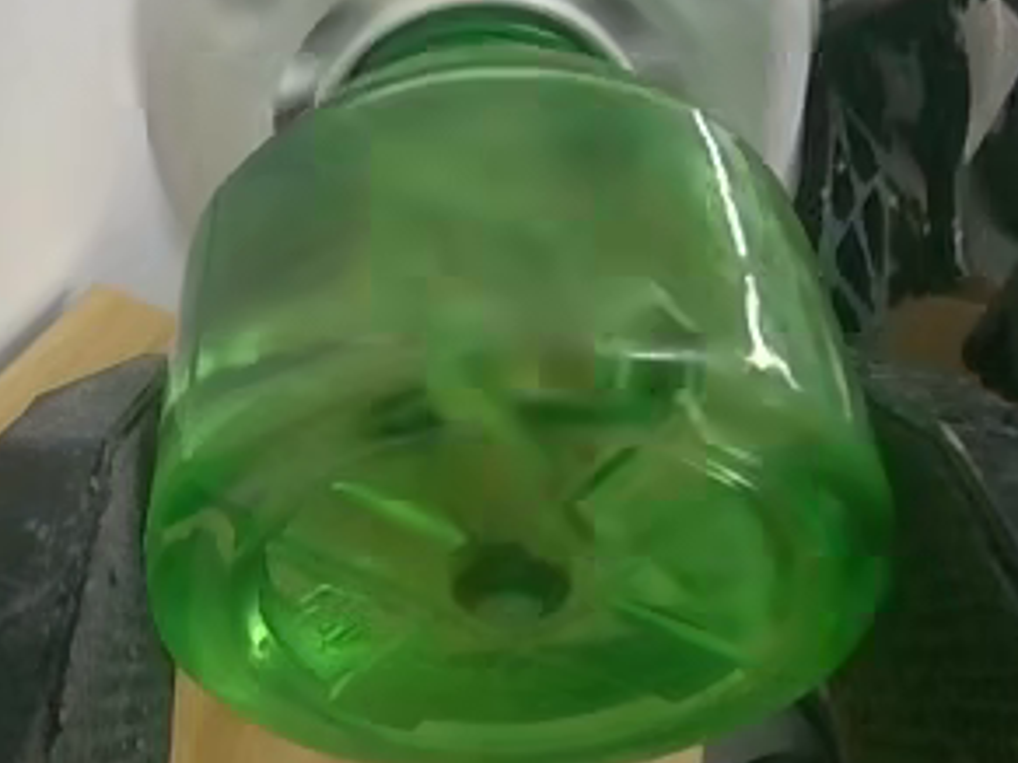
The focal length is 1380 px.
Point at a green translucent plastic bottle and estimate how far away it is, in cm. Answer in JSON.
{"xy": [522, 495], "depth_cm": 7.4}
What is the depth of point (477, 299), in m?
0.076
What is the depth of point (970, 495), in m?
0.070
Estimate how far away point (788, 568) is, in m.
0.076
